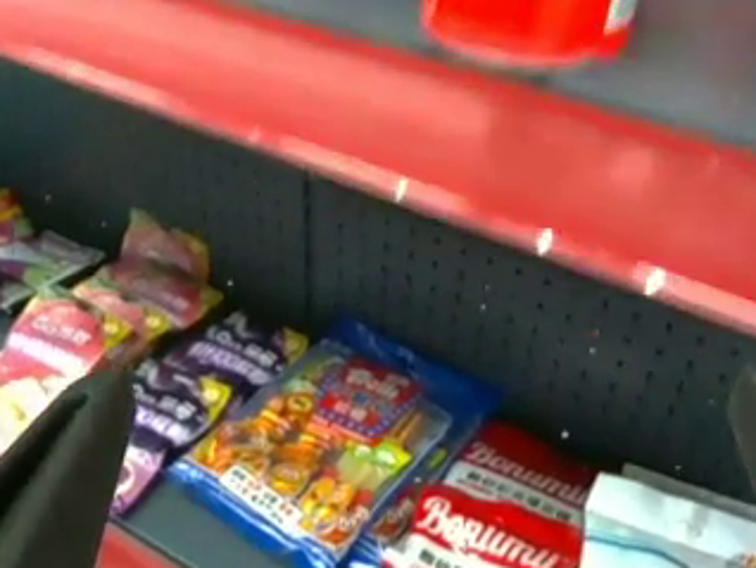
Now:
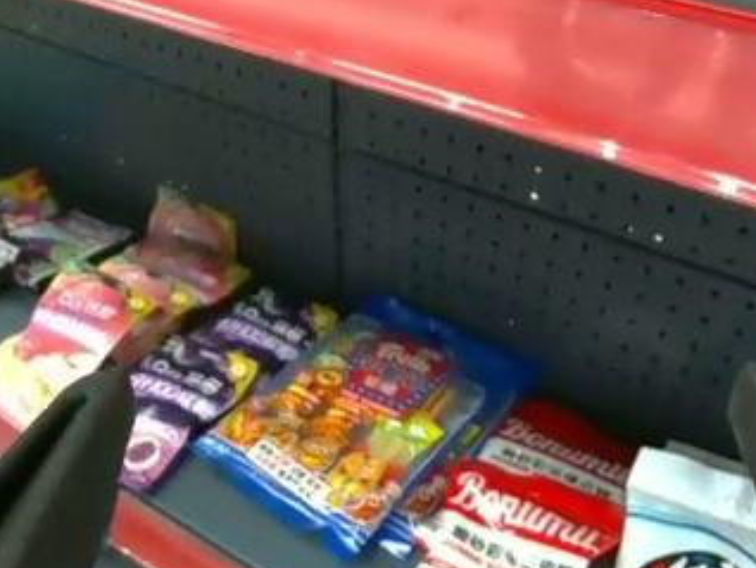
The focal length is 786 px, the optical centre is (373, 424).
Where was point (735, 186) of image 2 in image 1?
[662, 283]
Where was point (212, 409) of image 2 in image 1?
[186, 434]
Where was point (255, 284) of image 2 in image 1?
[227, 307]
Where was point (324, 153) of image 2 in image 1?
[295, 184]
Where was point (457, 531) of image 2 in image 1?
[423, 554]
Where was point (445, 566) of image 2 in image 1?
out of view
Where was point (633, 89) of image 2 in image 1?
[573, 192]
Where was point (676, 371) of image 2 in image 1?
[632, 399]
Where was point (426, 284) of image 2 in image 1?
[394, 311]
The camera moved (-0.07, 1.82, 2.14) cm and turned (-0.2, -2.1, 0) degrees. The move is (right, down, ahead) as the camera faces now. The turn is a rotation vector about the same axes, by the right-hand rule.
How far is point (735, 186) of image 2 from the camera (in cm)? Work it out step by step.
In image 1: (662, 283)
Lens distortion: small
Without the rotation = (662, 283) rotated by (0.2, 2.1, 0) degrees = (695, 278)
Parallax in y = 278 - 186 = 92 px
Pixels from centre = 278 - 424 = -146 px
Depth = (focal length × move down - pixels from centre × move ahead) / parallax = (786 × 1.82 - (-146) × 2.14) / 92 = (1430.52 - (-312.44)) / 92 = 1742.96 / 92 = 18.9 cm
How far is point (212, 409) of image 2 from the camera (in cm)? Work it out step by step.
In image 1: (186, 434)
Lens distortion: small
Without the rotation = (186, 434) rotated by (0.2, 2.1, 0) degrees = (216, 431)
Parallax in y = 431 - 409 = 22 px
Pixels from centre = 431 - 424 = 7 px
Depth = (focal length × move down - pixels from centre × move ahead) / parallax = (786 × 1.82 - 7 × 2.14) / 22 = (1430.52 - 14.98) / 22 = 1415.54 / 22 = 64.3 cm
